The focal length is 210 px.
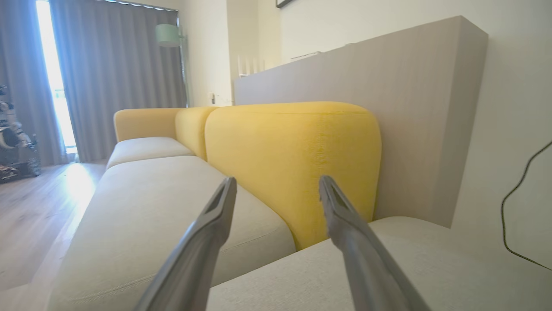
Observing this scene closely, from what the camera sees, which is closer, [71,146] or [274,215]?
[274,215]

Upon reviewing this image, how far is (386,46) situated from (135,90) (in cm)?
338.2

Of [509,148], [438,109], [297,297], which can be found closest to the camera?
[297,297]

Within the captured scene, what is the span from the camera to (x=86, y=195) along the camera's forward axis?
5.555 ft

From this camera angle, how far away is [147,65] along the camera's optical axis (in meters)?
2.994

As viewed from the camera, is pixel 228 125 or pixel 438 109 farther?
pixel 228 125

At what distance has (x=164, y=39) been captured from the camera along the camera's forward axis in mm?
2622

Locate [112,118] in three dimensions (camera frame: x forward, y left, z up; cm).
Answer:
(287.5, 229.2, 64.8)

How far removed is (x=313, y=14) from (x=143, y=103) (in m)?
2.803

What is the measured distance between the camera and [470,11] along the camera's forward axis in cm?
66.2

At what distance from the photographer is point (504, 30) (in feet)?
1.972

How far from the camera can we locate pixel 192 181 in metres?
0.890

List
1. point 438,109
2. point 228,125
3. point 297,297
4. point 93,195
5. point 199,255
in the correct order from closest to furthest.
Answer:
point 199,255
point 297,297
point 438,109
point 93,195
point 228,125

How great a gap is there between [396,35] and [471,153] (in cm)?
48.7

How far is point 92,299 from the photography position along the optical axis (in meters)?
0.371

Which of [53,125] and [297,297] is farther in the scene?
[53,125]

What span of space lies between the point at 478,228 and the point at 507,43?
617mm

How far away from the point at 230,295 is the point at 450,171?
2.385 feet

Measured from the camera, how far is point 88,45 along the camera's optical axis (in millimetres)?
2589

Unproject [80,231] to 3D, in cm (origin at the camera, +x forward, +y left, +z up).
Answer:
(54.7, 53.0, -17.9)

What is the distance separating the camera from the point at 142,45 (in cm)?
291.3

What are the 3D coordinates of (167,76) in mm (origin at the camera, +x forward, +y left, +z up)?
(3153, 1656, 1345)

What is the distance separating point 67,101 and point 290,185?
3.448 meters
